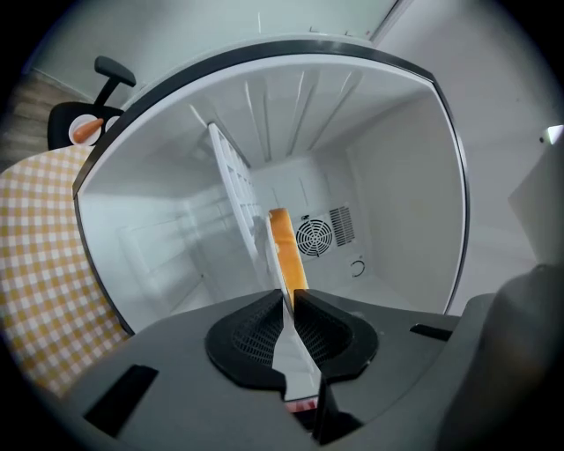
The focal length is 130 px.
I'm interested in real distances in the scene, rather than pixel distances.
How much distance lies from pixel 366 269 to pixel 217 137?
39.4 cm

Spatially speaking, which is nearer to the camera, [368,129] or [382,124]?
[382,124]

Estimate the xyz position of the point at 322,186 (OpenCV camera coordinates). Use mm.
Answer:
(77, -81, 269)

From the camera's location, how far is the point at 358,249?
300mm

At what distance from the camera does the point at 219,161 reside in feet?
0.309

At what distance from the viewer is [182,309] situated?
164mm

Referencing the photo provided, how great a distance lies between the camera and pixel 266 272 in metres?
0.118

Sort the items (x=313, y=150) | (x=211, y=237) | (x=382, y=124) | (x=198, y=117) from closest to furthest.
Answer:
1. (x=198, y=117)
2. (x=382, y=124)
3. (x=313, y=150)
4. (x=211, y=237)

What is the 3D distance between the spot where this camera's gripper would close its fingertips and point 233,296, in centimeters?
26.3

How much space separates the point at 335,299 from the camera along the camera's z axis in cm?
8.2

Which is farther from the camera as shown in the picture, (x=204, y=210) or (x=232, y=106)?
(x=204, y=210)

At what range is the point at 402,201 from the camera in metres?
0.170

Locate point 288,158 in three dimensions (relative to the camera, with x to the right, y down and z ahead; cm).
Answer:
(0.7, -12.9, 24.6)

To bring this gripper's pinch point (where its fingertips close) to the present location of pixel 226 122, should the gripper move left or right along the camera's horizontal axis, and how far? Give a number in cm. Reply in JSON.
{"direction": "left", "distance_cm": 5.9}

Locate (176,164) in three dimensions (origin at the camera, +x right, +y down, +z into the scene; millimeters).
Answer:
(-124, -69, 120)

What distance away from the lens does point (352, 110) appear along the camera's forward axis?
0.386 feet

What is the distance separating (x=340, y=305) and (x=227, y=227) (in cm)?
25.4

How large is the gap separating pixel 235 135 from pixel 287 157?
0.454 ft

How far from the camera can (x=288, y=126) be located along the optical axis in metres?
0.133

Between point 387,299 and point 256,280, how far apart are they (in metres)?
0.304

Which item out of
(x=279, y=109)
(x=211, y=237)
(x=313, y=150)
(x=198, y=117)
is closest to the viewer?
(x=198, y=117)

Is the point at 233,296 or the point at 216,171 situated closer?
the point at 216,171

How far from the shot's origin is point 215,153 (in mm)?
92

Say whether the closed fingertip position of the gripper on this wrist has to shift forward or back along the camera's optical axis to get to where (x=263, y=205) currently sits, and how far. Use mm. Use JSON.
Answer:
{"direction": "forward", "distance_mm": 155}

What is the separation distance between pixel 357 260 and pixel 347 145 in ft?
0.877

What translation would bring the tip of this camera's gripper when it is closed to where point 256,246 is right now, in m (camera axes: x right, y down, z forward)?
(-0.035, -0.033, 0.012)

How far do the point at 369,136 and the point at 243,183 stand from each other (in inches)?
8.61
